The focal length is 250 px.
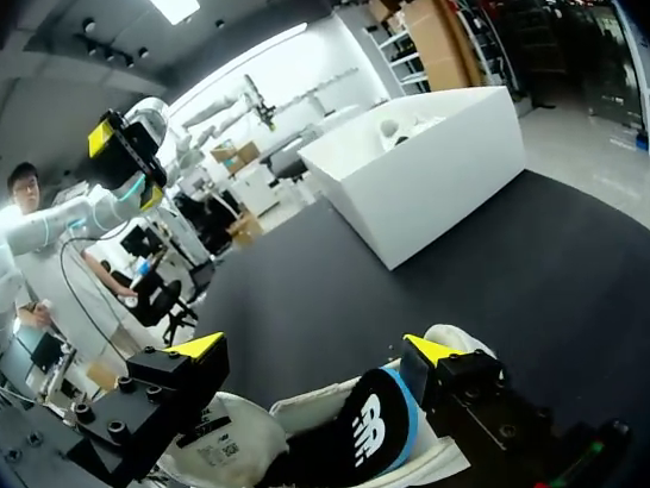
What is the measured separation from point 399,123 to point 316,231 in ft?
1.04

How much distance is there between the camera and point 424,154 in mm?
259

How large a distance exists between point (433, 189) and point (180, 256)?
7.045ft

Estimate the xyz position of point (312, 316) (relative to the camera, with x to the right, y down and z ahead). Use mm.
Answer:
(-17, 98, 335)

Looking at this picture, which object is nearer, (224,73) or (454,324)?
(454,324)

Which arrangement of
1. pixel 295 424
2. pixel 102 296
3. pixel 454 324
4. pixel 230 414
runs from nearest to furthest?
1. pixel 230 414
2. pixel 295 424
3. pixel 454 324
4. pixel 102 296

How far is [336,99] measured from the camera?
156.07 inches

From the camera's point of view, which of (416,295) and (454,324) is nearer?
(454,324)

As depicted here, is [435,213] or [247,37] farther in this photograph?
[247,37]

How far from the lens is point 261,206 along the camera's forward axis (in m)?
3.73

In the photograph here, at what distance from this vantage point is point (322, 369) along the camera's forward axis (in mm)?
256

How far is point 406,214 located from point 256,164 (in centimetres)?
374.2

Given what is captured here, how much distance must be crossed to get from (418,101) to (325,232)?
35.7 cm

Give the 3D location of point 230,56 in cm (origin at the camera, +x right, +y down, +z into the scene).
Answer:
(-165.9, -339.7, 337.7)

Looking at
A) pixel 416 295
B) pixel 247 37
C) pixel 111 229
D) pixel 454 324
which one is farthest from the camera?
pixel 247 37

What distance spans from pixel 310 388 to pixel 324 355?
0.144 feet

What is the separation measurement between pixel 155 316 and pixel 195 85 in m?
4.01

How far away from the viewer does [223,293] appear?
1.772ft

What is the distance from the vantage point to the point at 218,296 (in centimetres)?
54.5

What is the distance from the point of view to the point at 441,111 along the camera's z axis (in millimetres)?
411

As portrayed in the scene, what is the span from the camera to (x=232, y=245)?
2.30m

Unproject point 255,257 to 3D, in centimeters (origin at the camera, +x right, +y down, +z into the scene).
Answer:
(-17.0, 3.3, 59.8)

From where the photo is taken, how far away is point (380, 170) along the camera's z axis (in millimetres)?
257
